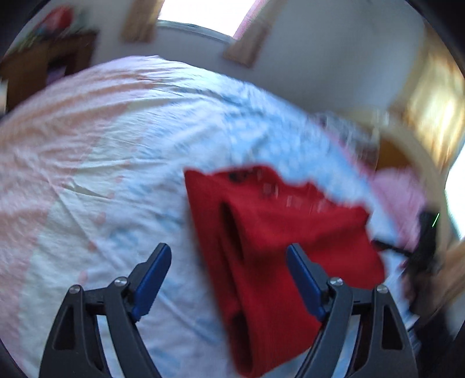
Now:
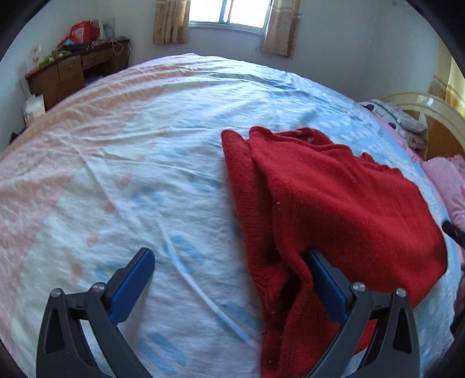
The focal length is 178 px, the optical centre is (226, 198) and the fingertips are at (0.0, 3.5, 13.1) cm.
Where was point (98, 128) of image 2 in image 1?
[64, 151]
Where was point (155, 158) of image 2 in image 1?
[125, 195]
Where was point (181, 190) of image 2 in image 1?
[152, 230]
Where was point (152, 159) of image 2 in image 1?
[121, 196]
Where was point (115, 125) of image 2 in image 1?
[81, 149]
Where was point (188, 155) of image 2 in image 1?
[153, 192]
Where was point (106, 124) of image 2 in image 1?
[72, 147]
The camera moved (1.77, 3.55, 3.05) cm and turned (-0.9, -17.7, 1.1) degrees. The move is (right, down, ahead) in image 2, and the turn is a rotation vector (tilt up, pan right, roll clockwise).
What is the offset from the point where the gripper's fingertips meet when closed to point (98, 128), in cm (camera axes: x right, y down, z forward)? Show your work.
In image 1: (64, 151)
Lens distortion: too large to triangulate
Depth by eye ≈ 18.8 cm
Right of the camera ≈ -18.0 cm
Down from the camera ≈ -9.8 cm
From the fingertips = (right, down, depth) - fingertips = (-18.0, -9.8, 18.8) - (0.0, 3.5, 13.1) = (-18.0, -13.3, 5.7) cm
Would closing now pinch that exact spot? no
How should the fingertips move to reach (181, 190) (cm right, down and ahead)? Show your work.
In image 1: (152, 230)
Lens distortion: small
With the camera's turn undone = (152, 230) rotated by (0.9, 17.7, -1.1) degrees = (211, 226)
Shift in y = 226 - 190 = 36 px
Pixels from centre = 226 - 198 = 28 px
Depth = (focal length * move down - pixels from centre * move ahead) / shift = (178 * 3.55 - 28 * 3.05) / 36 = (631.9 - 85.4) / 36 = 546.5 / 36 = 15.2 cm
Right of the camera = (x - centre x) * depth / focal length = (181 - 226) * 15.2 / 178 = -3.8 cm
Down from the camera = (y - centre y) * depth / focal length = (190 - 198) * 15.2 / 178 = -0.7 cm
From the fingertips = (right, down, depth) - fingertips = (-3.8, -0.7, 15.2) - (0.0, 3.5, 13.1) = (-3.8, -4.2, 2.1) cm
Would closing now pinch that exact spot? no
